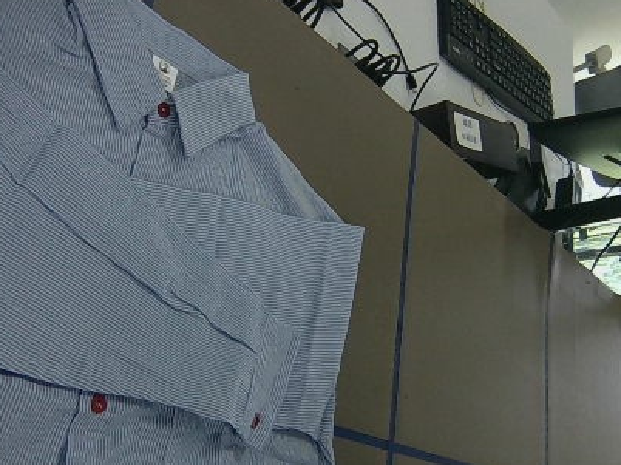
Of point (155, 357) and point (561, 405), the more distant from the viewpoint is point (561, 405).
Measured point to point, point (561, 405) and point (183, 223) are 797 millimeters apart.
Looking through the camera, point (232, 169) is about 639 millimeters away.
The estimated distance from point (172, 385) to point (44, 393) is 102 millimeters.
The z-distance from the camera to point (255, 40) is 695 millimeters.
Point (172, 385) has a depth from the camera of 530 millimeters.
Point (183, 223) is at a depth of 581 millimeters.
